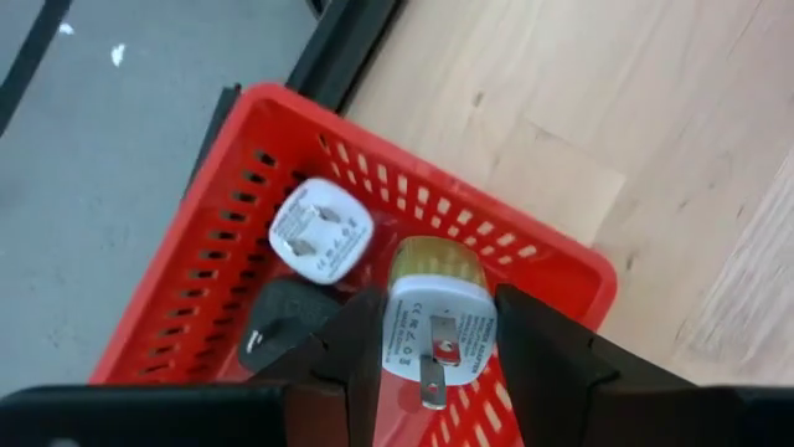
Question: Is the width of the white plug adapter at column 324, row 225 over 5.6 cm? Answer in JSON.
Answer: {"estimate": false}

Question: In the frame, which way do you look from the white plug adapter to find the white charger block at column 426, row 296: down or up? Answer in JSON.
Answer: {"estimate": "down"}

